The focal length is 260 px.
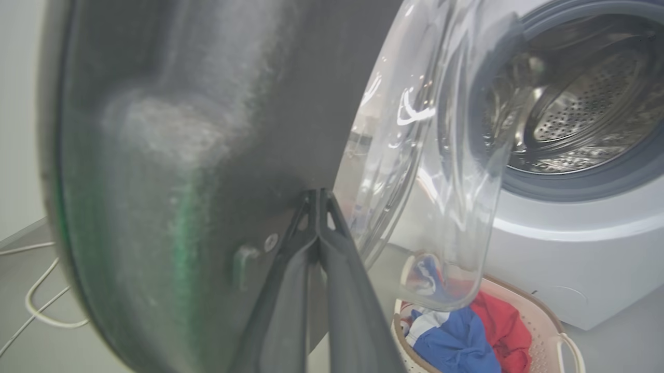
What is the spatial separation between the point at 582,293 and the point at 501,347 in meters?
0.237

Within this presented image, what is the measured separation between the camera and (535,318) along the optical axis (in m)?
0.480

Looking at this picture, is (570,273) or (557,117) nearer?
(570,273)

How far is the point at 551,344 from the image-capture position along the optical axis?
440mm

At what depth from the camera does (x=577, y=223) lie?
463 millimetres

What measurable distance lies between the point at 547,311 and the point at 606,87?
1.794 ft

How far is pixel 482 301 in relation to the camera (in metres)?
0.506

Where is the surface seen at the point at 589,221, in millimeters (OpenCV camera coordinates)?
(487, 78, 451)

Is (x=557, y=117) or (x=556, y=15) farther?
(x=557, y=117)

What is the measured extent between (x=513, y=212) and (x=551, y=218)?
6.7 centimetres

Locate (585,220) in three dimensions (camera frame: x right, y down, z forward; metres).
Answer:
(0.482, 0.077, 0.454)

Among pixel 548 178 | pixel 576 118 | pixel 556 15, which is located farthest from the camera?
pixel 576 118

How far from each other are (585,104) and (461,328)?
63.1 centimetres

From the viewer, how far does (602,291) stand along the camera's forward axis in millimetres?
493

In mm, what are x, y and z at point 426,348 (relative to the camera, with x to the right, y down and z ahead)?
(174, 304, 447)

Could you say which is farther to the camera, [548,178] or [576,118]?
[576,118]

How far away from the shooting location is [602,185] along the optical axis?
0.415 metres

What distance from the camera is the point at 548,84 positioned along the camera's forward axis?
646mm

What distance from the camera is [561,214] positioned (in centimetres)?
46.8

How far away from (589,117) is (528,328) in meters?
0.546

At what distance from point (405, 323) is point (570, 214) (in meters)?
0.381

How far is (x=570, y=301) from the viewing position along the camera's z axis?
0.541 m

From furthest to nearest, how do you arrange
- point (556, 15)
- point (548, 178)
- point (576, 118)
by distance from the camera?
1. point (576, 118)
2. point (548, 178)
3. point (556, 15)
